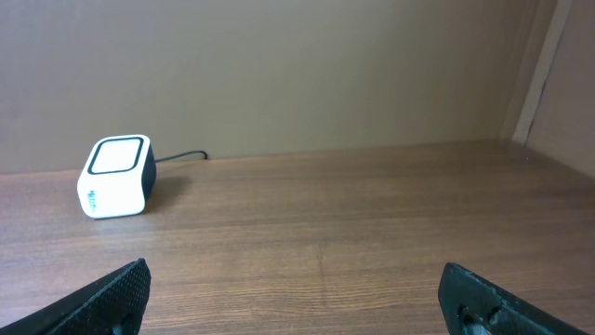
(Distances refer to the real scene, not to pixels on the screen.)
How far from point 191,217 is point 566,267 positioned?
18.29 inches

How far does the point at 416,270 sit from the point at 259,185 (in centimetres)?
28.1

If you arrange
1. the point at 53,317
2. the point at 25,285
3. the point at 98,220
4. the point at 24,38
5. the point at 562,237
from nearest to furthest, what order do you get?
the point at 53,317, the point at 25,285, the point at 562,237, the point at 98,220, the point at 24,38

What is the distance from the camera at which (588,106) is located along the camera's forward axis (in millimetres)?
510

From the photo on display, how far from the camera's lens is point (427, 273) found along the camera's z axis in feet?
1.07

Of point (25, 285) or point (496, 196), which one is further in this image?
point (496, 196)

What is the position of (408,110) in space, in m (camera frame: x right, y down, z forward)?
(0.232, -0.114, 0.613)

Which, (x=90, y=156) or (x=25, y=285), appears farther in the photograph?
(x=90, y=156)

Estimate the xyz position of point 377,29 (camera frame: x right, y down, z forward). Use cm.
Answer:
(15.0, -24.6, 54.0)

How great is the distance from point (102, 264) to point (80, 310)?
357 mm

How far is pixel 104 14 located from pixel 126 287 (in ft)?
1.87

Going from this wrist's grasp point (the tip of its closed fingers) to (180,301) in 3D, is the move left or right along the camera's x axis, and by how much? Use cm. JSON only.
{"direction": "left", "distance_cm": 11.6}

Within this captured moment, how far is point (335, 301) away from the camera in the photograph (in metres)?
0.30

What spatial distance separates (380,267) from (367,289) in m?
0.04

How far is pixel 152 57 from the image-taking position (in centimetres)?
53.2

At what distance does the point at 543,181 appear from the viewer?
493 millimetres

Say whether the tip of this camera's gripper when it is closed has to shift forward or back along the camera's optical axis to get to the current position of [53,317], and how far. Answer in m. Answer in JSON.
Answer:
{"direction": "back", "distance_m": 0.034}

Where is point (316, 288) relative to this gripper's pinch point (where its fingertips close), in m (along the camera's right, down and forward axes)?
(0.023, 0.093, 0.220)

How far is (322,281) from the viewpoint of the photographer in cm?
32.3

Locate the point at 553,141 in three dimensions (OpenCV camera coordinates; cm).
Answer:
(49.9, -4.7, 57.5)

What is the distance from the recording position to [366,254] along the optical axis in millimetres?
357

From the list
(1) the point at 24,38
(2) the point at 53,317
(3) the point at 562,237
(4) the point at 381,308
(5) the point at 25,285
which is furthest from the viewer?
(1) the point at 24,38

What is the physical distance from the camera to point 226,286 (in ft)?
1.06

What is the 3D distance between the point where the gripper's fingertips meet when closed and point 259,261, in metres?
0.27

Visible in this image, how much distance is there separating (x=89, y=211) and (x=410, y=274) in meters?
0.44

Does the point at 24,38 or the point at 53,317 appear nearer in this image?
the point at 53,317

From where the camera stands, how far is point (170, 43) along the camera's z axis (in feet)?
1.72
